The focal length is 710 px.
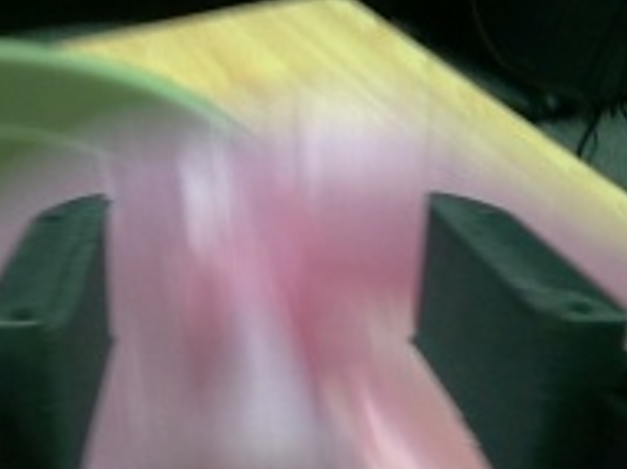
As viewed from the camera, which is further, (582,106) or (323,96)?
(582,106)

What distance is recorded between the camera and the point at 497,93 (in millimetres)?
1830

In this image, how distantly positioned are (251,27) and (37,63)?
1.530 ft

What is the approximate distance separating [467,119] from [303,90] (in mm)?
136

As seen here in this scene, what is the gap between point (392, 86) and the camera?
625 mm

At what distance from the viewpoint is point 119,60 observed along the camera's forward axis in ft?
1.929

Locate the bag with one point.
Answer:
[283, 444]

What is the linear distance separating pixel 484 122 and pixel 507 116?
0.027m

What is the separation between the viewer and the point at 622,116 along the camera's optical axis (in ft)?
6.291

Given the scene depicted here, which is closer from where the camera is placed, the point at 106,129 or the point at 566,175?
the point at 106,129

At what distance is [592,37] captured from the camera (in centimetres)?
166.6

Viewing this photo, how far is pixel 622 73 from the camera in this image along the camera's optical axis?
176.5 centimetres

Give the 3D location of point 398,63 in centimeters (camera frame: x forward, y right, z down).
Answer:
(65.8, 7.5, -15.5)

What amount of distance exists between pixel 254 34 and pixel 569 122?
4.519ft

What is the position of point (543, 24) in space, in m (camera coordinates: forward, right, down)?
(1.686, 0.512, -0.479)

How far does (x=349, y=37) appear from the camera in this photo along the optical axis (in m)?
0.678

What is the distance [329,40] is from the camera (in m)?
0.669

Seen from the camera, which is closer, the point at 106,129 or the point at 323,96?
the point at 106,129
